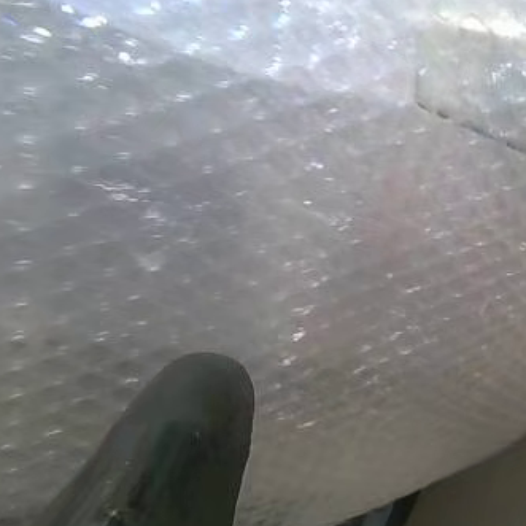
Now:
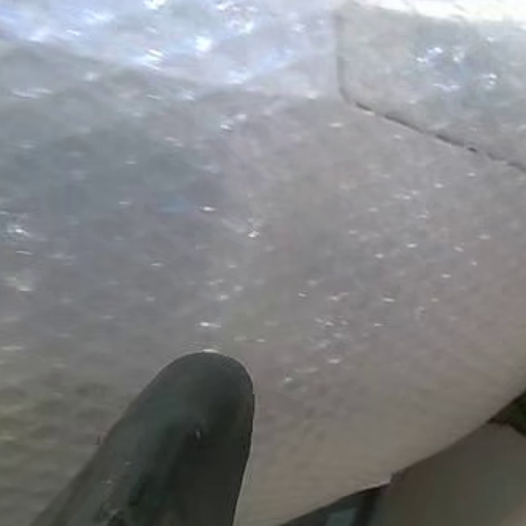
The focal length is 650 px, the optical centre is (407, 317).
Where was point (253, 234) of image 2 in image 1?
[342, 227]
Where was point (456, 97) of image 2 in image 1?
[524, 108]
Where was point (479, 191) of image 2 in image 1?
out of view
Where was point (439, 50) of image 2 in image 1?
[510, 65]
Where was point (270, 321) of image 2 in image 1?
[348, 306]
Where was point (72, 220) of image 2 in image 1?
[196, 207]
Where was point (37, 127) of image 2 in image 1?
[178, 127]
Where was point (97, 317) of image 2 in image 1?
[205, 294]
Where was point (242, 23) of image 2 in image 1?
[346, 40]
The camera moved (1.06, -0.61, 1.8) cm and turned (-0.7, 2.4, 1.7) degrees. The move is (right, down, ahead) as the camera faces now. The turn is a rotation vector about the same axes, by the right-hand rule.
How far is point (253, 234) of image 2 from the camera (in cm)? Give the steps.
In image 1: (342, 227)
Lens distortion: small
Without the rotation = (342, 227) rotated by (0.7, -2.4, -1.7) degrees = (311, 221)
Parallax in x = 311 - 253 = 58 px
Pixels from centre = 311 - 407 = -96 px
Depth = (focal length * move right - pixels from centre * move ahead) / parallax = (650 * 1.06 - (-96) * 1.8) / 58 = (689 - (-172.8)) / 58 = 861.8 / 58 = 14.9 cm
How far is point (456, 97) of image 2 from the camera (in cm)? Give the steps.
In image 1: (524, 108)
Lens distortion: small
Without the rotation = (524, 108) rotated by (0.7, -2.4, -1.7) degrees = (490, 98)
Parallax in x = 490 - 456 = 34 px
Pixels from centre = 490 - 407 = 83 px
Depth = (focal length * move right - pixels from centre * move ahead) / parallax = (650 * 1.06 - 83 * 1.8) / 34 = (689 - 149.4) / 34 = 539.6 / 34 = 15.9 cm
